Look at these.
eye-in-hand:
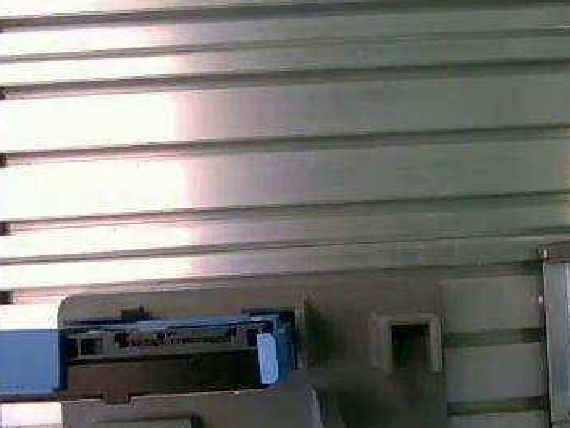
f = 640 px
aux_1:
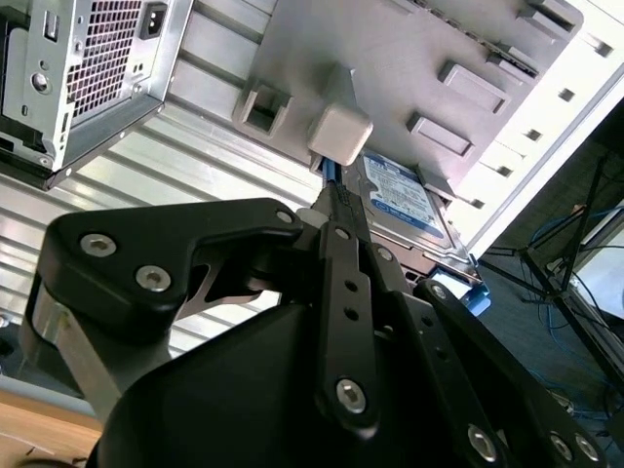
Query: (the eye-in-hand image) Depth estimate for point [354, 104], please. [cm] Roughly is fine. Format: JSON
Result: {"result_cm": 38}
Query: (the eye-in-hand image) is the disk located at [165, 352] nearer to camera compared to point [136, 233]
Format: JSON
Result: {"result": true}
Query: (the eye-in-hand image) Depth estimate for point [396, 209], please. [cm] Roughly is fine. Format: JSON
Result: {"result_cm": 37}
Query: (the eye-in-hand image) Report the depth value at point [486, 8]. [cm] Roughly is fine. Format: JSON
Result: {"result_cm": 39}
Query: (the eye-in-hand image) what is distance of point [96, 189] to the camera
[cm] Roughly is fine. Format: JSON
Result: {"result_cm": 38}
